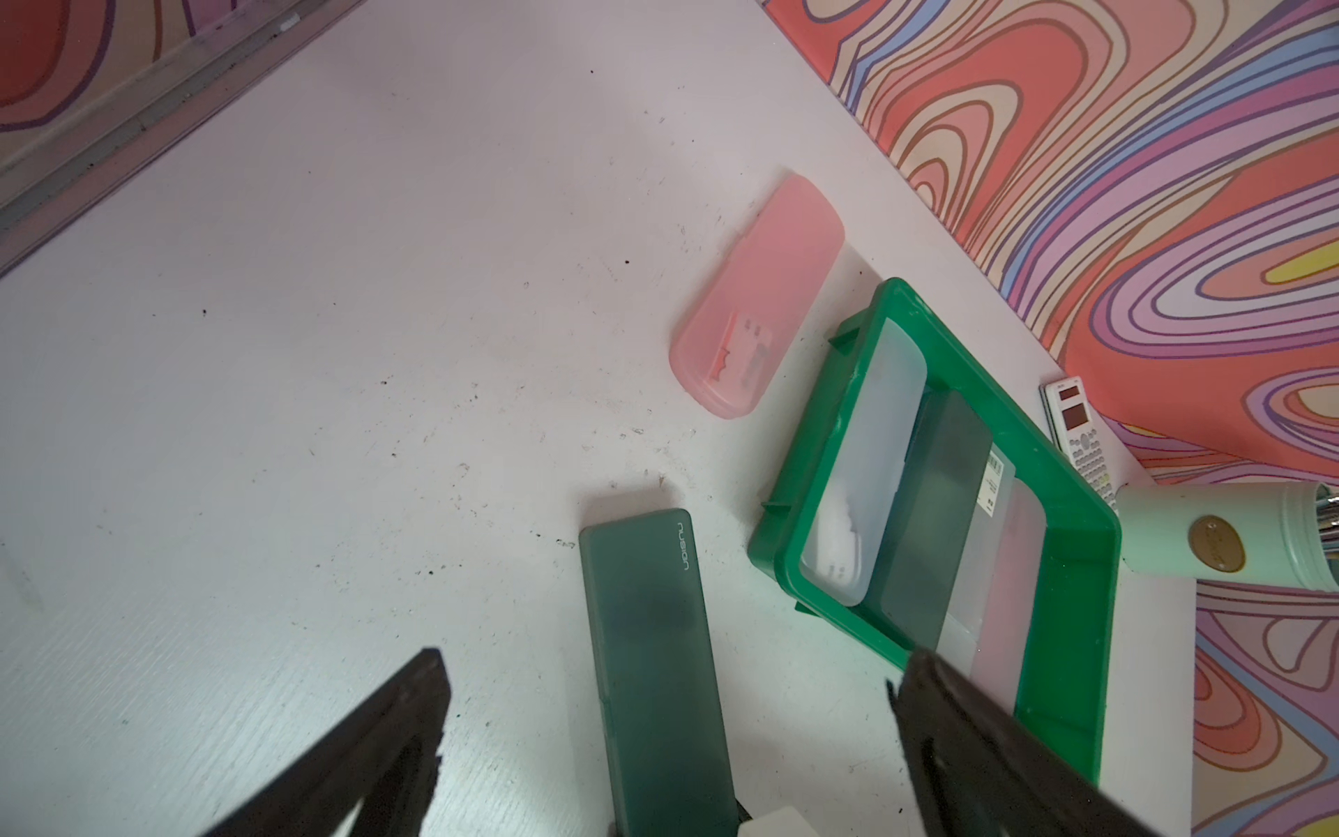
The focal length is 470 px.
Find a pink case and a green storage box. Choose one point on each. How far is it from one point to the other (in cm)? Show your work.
Pink case: at (741, 326), depth ≈ 34.6 cm
Green storage box: at (1062, 690), depth ≈ 43.2 cm
Difference across the image ≈ 43.1 cm
Depth difference = 43.2 - 34.6 = 8.6 cm
Straight-line distance = √(difference across the image² + depth difference²) = √(43.1² + 8.6²) = 43.9 cm
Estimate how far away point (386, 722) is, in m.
0.076
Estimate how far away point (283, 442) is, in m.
0.231
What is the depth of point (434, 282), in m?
0.274
